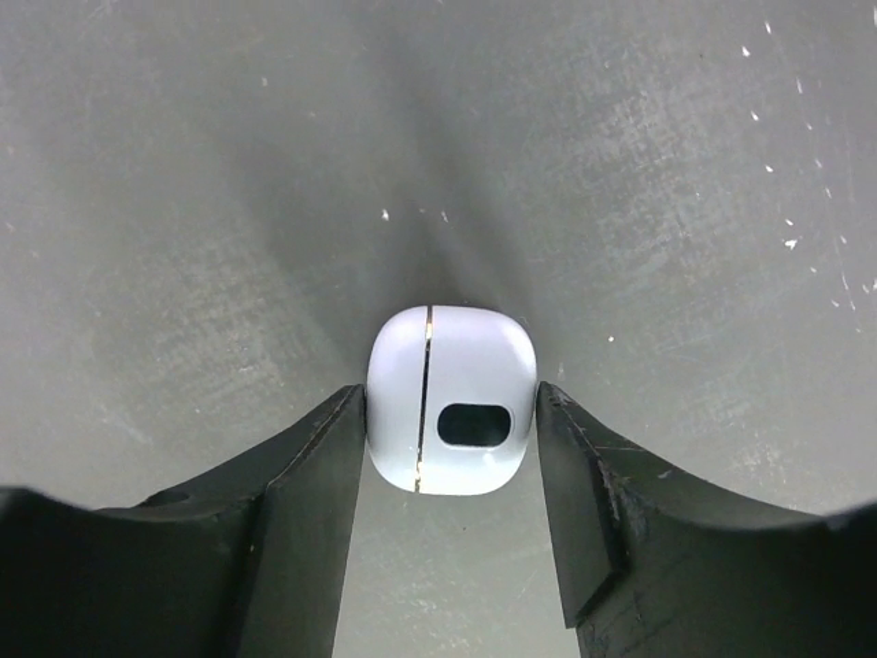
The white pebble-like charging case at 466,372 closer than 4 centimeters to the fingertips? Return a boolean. True
